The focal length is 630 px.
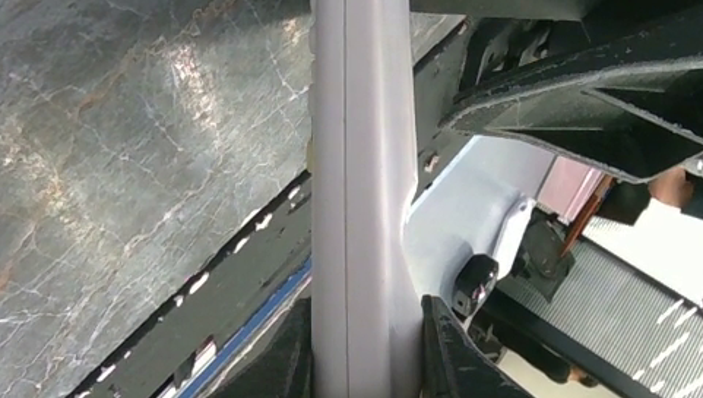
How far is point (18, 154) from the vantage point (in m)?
0.130

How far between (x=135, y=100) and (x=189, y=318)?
0.342ft

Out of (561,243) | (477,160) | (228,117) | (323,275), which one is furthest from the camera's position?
(561,243)

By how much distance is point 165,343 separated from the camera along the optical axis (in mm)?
225

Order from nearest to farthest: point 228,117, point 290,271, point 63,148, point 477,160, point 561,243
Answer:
point 63,148 < point 228,117 < point 290,271 < point 477,160 < point 561,243

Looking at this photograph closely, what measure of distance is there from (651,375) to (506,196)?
153.06 inches

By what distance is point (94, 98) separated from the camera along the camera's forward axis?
140 millimetres

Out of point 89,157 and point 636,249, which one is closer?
point 89,157

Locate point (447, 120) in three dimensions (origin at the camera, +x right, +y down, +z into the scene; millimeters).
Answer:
(24, -19, 155)

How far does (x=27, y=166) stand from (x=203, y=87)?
1.94 inches

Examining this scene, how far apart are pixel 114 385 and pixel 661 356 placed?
4347 millimetres

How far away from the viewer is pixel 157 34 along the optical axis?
0.471 ft

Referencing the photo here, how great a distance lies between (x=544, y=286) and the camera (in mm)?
4100

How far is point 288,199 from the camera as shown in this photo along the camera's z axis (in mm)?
245

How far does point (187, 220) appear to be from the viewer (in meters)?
0.195

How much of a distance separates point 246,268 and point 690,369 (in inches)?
172.49

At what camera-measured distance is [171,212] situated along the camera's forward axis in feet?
0.610

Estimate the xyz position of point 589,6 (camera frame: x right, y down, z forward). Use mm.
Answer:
(74, -60, 195)

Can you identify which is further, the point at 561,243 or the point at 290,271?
the point at 561,243

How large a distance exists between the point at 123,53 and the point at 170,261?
8.0 cm

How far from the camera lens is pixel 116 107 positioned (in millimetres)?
146

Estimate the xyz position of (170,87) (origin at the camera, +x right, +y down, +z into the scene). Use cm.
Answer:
(-4.4, -2.7, 15.7)

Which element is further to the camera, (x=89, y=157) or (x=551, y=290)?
(x=551, y=290)
